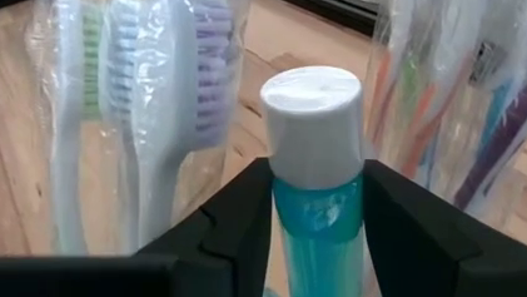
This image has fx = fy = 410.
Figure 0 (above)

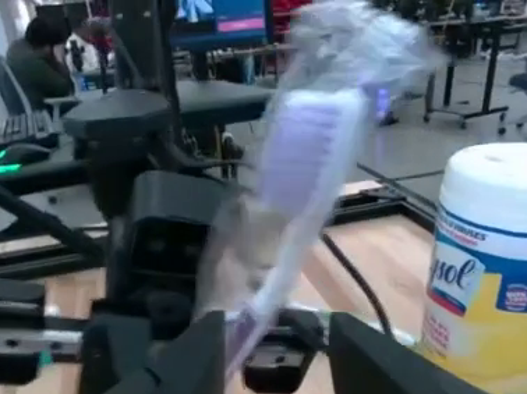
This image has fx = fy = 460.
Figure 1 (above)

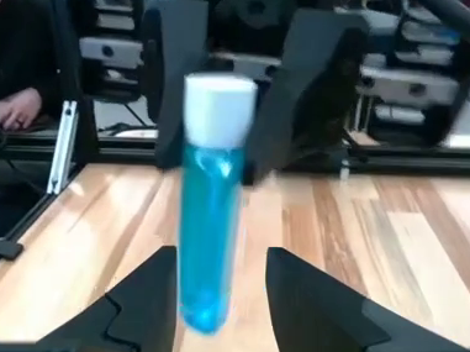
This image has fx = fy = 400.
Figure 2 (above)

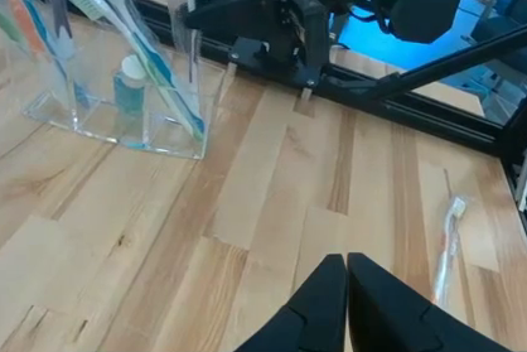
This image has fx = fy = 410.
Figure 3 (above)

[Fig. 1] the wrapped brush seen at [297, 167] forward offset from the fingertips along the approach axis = 10 mm
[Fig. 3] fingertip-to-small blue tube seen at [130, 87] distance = 331 mm
